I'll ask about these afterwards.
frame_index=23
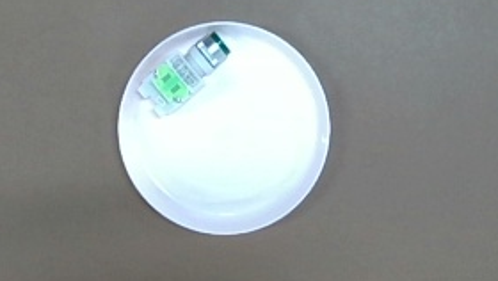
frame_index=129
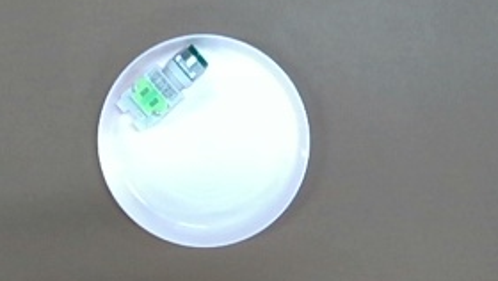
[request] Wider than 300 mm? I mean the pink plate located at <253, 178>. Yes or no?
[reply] No.
